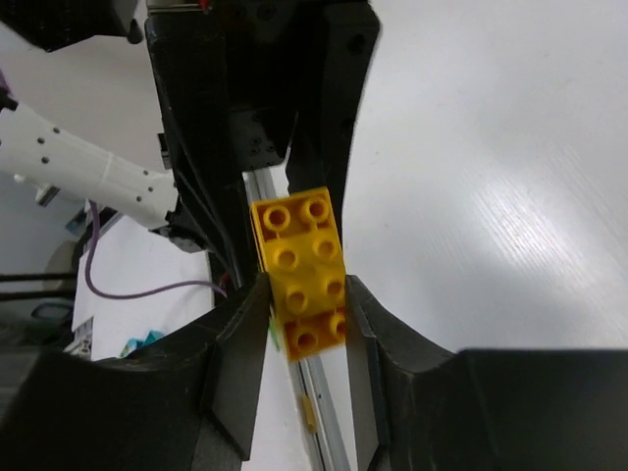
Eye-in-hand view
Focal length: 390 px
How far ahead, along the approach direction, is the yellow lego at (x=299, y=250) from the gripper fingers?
That'd be 0.3 in.

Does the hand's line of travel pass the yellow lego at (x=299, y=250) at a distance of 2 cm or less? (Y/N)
Y

